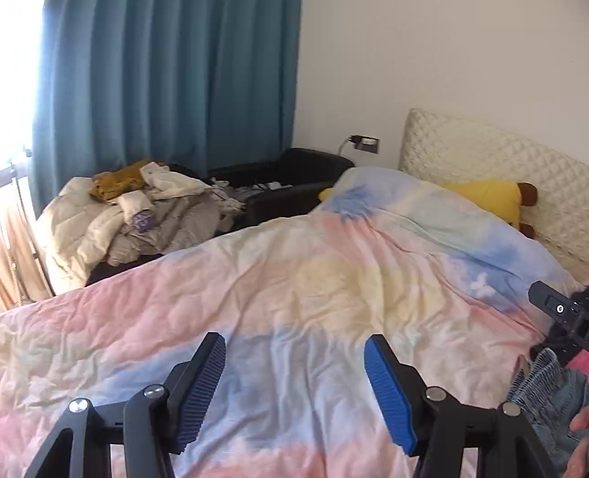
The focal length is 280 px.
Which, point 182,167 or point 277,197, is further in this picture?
point 182,167

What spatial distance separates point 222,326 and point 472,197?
907mm

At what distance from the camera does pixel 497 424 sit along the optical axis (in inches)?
2.10

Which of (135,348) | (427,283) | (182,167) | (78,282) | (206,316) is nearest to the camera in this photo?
(135,348)

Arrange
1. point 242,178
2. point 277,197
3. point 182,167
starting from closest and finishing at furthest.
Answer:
point 277,197, point 182,167, point 242,178

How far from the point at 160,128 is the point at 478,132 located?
1.595 m

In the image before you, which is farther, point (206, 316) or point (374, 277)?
point (374, 277)

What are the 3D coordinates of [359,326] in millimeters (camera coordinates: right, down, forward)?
(136, 180, 550)

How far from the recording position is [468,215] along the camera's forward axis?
0.695m

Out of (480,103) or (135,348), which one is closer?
(135,348)

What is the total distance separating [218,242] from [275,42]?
1572 mm

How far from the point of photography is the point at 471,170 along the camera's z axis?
950 mm

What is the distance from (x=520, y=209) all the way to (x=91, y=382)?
1310 millimetres

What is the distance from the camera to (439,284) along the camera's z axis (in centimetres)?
63.5

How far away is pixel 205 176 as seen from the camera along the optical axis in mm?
1605

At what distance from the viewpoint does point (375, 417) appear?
0.345 m

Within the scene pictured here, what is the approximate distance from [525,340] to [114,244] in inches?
54.12

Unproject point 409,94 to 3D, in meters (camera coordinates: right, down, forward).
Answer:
(0.575, -0.748, 1.189)

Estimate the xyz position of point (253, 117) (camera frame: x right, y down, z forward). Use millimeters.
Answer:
(-269, -818, 1723)

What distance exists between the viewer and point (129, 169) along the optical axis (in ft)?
3.622

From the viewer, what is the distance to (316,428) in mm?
334

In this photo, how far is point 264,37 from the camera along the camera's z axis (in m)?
1.491

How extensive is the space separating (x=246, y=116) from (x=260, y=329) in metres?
1.542
